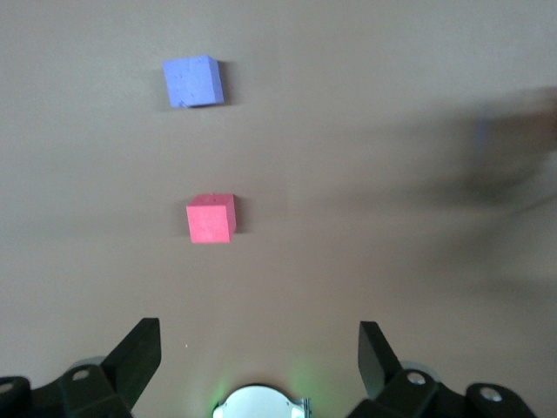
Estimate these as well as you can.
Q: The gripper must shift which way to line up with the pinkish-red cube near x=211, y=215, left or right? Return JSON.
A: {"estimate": "left"}
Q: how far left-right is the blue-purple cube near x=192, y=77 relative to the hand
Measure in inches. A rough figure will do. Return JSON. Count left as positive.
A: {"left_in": 4}
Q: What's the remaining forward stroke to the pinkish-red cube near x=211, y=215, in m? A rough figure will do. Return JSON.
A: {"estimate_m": 0.34}
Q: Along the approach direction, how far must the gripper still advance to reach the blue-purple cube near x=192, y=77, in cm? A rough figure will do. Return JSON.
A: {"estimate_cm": 30}
